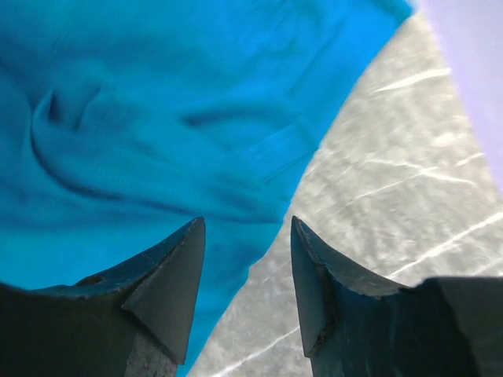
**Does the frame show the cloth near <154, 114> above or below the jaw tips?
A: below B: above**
B: above

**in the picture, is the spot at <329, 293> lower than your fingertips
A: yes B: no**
A: yes

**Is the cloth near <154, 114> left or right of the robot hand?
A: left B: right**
A: left

